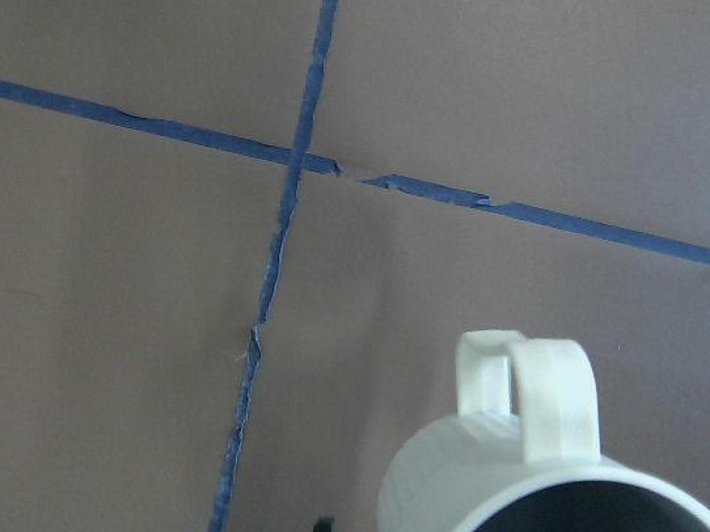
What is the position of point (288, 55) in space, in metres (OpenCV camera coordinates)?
(-0.040, -0.126, 0.371)

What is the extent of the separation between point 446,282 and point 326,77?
146mm

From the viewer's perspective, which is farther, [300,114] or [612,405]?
[612,405]

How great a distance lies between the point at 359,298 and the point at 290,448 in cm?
10.6

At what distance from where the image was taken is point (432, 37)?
0.38 m

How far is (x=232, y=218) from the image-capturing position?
14.69 inches

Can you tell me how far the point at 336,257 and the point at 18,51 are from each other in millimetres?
219

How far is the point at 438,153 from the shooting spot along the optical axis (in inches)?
15.08

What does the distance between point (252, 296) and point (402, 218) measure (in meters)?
0.11

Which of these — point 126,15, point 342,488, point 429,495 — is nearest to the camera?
point 429,495

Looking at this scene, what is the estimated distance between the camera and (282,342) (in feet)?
1.25

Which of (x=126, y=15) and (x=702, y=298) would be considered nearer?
(x=126, y=15)

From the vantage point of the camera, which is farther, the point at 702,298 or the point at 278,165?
the point at 702,298

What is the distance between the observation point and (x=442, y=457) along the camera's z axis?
0.21 m

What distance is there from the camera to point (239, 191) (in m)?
0.37

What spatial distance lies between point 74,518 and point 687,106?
46.9cm

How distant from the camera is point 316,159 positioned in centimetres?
37.6

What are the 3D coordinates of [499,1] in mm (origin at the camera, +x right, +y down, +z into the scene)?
(90, -163, 381)

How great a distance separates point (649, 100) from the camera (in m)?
0.39

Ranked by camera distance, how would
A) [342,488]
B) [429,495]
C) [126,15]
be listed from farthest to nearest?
[342,488]
[126,15]
[429,495]

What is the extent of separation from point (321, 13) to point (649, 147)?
0.23 meters

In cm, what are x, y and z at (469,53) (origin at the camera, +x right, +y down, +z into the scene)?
(7.1, -13.2, 38.1)

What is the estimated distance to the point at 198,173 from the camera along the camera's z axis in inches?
14.56
